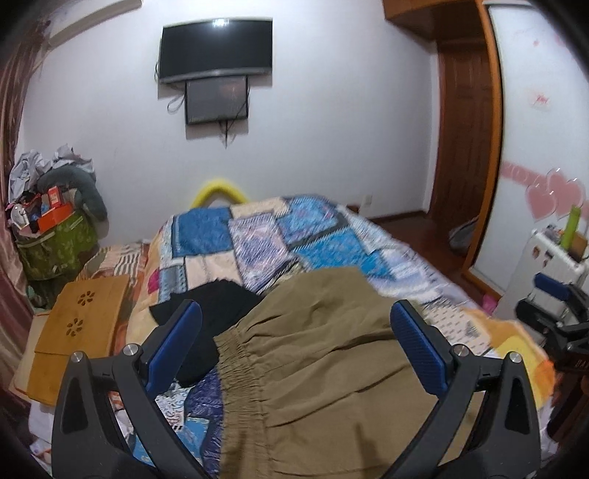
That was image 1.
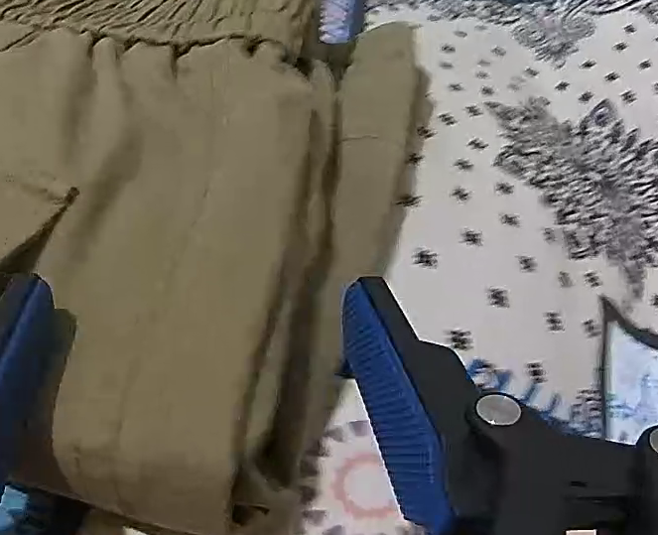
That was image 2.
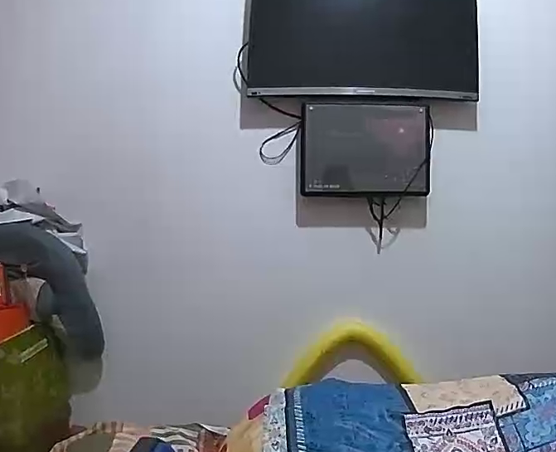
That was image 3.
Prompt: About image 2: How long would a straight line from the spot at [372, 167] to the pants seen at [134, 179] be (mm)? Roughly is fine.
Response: That's roughly 67 millimeters.

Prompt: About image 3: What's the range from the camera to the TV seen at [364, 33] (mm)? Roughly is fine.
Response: The TV seen at [364, 33] sits about 1493 millimeters away.

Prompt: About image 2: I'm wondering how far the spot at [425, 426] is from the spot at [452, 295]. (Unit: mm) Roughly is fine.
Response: Roughly 85 millimeters.

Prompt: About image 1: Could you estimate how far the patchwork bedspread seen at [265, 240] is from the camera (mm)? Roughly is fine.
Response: Approximately 756 millimeters.

